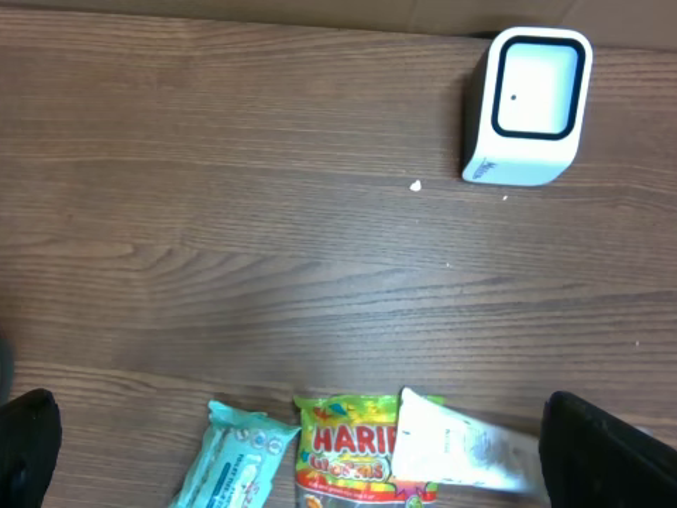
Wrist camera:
In image space, the end effector points at the teal packet seen at (227, 481) after moving down.
With respect to the fingers, the teal packet seen at (227, 481) is located on the left.
